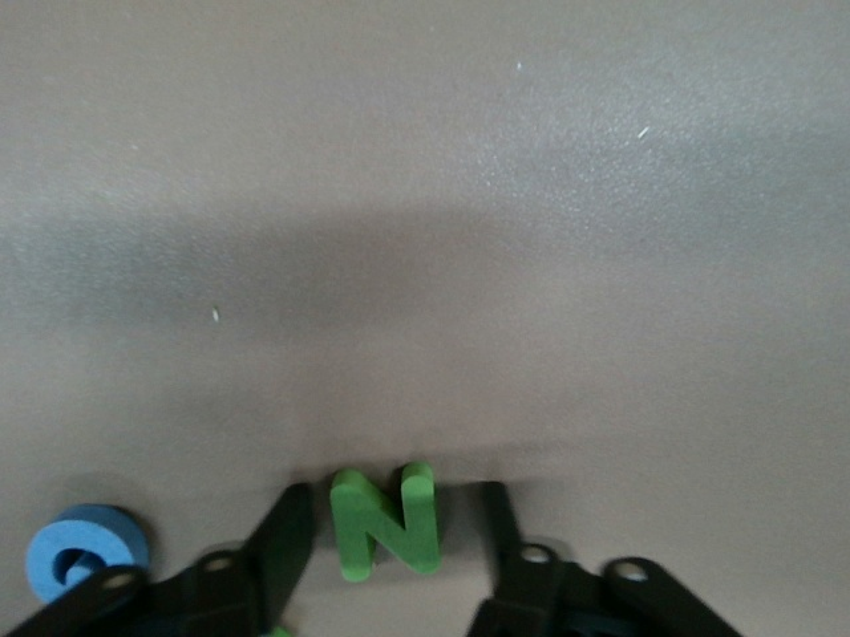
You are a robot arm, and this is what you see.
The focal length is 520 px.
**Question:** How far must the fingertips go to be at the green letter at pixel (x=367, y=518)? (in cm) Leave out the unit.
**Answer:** 2.0

